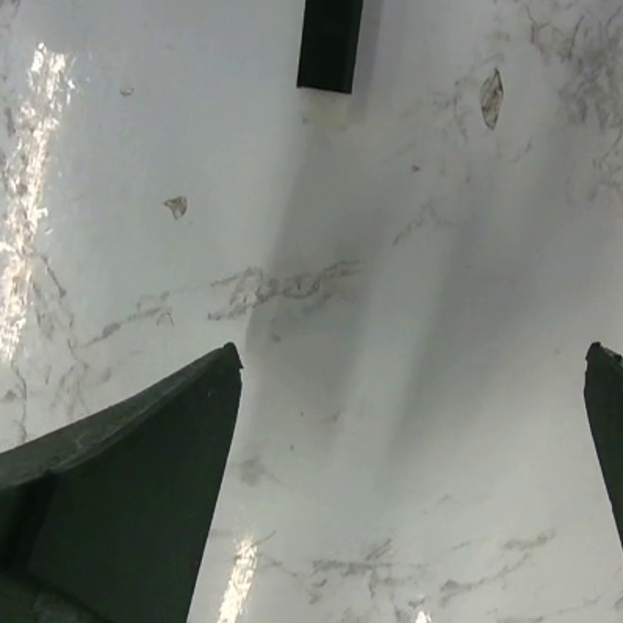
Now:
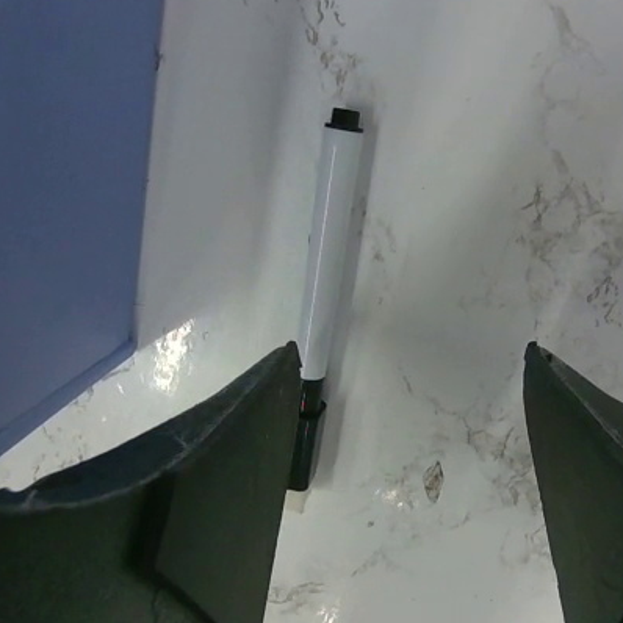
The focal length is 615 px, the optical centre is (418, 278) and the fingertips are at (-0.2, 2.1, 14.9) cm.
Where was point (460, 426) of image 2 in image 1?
[523, 19]
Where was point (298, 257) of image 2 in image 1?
out of view
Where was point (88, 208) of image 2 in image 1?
out of view
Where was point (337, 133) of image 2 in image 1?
out of view
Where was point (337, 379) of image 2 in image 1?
out of view
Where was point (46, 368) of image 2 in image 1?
out of view
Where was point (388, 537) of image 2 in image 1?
[438, 184]
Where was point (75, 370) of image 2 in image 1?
out of view
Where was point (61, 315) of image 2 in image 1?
out of view
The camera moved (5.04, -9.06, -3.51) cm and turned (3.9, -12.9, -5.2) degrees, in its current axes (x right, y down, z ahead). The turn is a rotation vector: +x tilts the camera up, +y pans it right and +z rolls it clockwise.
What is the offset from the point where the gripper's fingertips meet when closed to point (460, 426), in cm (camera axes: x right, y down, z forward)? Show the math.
Match in image 1: (523, 19)
Lens distortion: small
Without the rotation = (523, 19) rotated by (-3.9, 12.9, 5.2) degrees = (692, 68)
Parallax in y = 68 - 426 = -358 px
Pixels from centre = 68 - 278 = -210 px
Depth = (focal length · move down - pixels from centre · move ahead) / parallax = (615 · (-9.06) - (-210) · (-3.51)) / (-358) = (-5571.9 - 737.1) / (-358) = -6309 / (-358) = 17.6 cm
Right of the camera = (x - centre x) · depth / focal length = (460 - 418) · 17.6 / 615 = 1.2 cm
Down from the camera = (y - centre y) · depth / focal length = (426 - 278) · 17.6 / 615 = 4.2 cm
From the fingertips = (right, down, depth) - fingertips = (1.2, 4.2, 17.6) - (-0.2, 2.1, 14.9) = (1.4, 2.1, 2.7) cm
If I closed now, would that point be between the fingertips? no
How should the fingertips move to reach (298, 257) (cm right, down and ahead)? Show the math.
Match in image 1: out of view, so can't triangulate
Estimated depth ≈ 16.7 cm
Right of the camera = (x - centre x) · depth / focal length = (298 - 418) · 16.7 / 615 = -3.3 cm
Down from the camera = (y - centre y) · depth / focal length = (257 - 278) · 16.7 / 615 = -0.6 cm
From the fingertips = (right, down, depth) - fingertips = (-3.3, -0.6, 16.7) - (-0.2, 2.1, 14.9) = (-3.1, -2.7, 1.8) cm
If I closed now, would that point be between the fingertips? no
